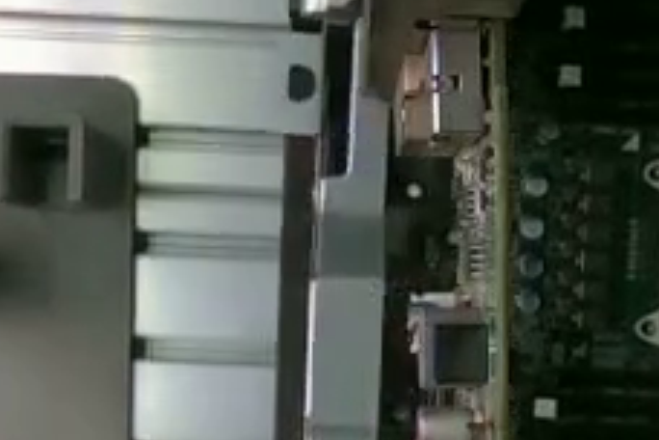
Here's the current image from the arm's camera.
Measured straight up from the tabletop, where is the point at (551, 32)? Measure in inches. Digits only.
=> 0.9
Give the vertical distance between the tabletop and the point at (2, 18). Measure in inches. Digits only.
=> 0.0
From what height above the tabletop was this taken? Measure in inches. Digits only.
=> 16.9
